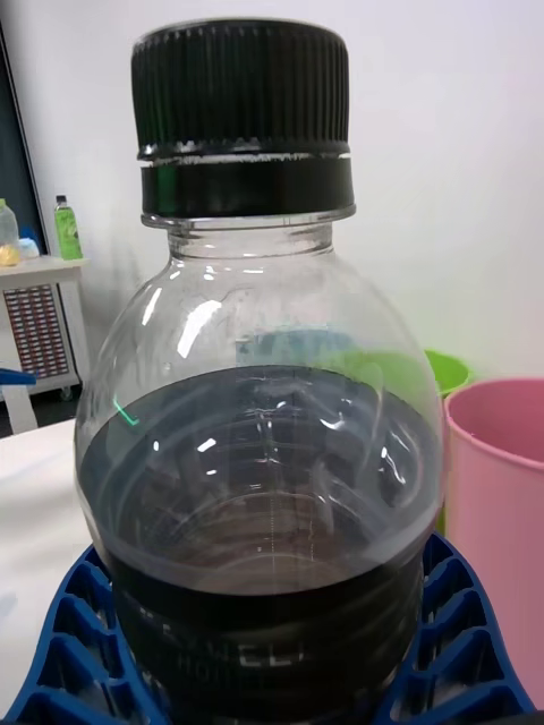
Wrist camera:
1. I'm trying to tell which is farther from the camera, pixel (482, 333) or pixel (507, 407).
pixel (482, 333)
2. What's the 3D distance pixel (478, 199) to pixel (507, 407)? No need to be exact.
roughly 0.20 metres
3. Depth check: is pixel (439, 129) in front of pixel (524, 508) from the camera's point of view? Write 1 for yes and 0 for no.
0
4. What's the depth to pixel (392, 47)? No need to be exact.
roughly 0.47 metres
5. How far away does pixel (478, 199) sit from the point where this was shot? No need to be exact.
roughly 0.43 metres
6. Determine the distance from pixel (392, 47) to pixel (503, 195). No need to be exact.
roughly 0.21 metres
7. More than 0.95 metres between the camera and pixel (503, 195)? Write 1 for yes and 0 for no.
0
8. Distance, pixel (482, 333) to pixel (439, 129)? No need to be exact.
roughly 0.21 metres
